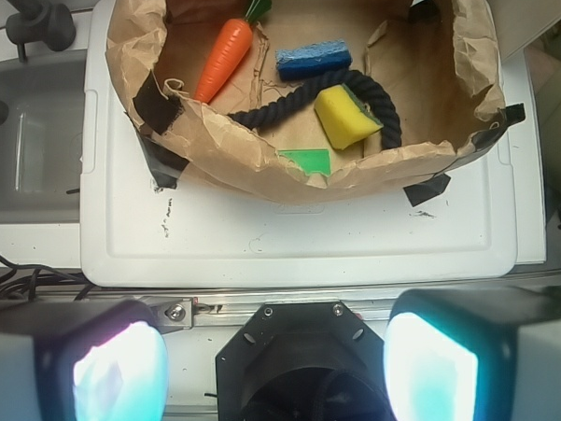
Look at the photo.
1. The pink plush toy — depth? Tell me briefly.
I can't find the pink plush toy in this picture.
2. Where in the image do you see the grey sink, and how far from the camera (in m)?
(31,140), 0.328 m
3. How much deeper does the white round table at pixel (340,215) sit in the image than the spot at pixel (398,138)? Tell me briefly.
No white round table in view, so I can't say.
